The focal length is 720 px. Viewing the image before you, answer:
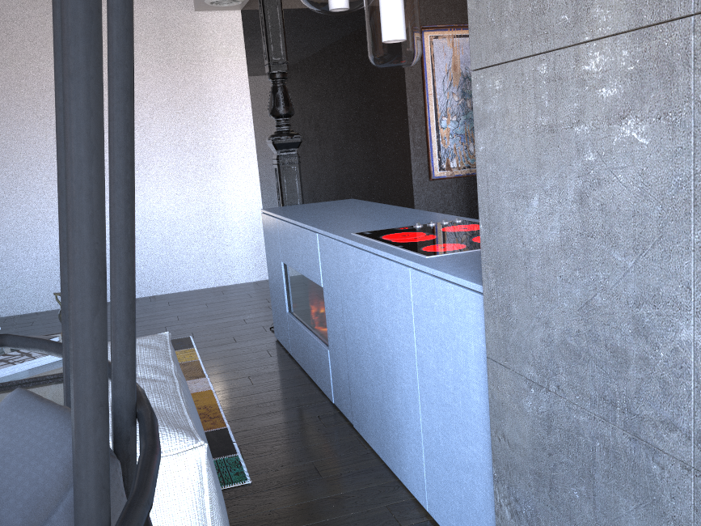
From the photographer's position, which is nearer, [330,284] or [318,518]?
[318,518]

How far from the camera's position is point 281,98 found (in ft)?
15.2

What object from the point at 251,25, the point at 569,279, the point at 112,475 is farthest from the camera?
the point at 251,25

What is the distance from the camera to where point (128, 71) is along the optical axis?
34cm

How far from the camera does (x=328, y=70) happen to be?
9274mm

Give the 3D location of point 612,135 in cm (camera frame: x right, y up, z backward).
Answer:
(43, 21, -118)

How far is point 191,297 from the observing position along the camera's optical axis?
6.23m

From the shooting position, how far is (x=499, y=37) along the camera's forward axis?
1.48 metres

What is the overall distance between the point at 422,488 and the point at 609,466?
1.11 meters

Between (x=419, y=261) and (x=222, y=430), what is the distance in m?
1.48

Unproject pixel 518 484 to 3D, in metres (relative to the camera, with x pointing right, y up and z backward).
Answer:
(0.39, -0.51, -1.65)

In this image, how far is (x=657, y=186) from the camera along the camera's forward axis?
109 cm

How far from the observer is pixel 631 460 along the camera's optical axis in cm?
124

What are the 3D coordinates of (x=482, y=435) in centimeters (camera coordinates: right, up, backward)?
(34, -44, -183)

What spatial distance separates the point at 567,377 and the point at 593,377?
88mm

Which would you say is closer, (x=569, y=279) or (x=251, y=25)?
(x=569, y=279)

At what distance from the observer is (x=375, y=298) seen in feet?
8.29

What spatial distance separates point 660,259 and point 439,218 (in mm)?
2094

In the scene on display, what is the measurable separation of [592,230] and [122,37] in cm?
107

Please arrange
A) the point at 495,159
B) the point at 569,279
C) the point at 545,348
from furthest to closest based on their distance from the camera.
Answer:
the point at 495,159, the point at 545,348, the point at 569,279

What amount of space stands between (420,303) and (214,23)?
4.92 meters

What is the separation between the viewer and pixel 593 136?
4.02 ft

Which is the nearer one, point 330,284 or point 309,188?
point 330,284
